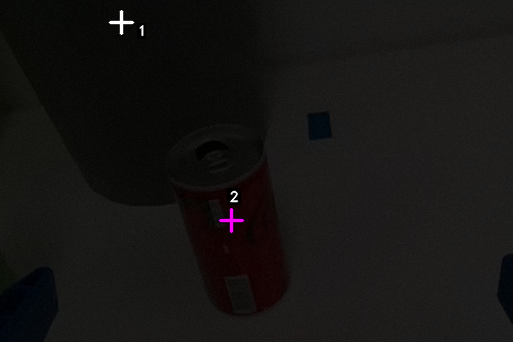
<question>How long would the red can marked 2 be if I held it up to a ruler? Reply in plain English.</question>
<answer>I'd guess 11.1cm.</answer>
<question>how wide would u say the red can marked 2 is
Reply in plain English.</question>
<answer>4.9cm, roughly.</answer>
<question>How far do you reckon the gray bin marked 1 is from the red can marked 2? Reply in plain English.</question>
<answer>Around 13.4cm, point to point.</answer>
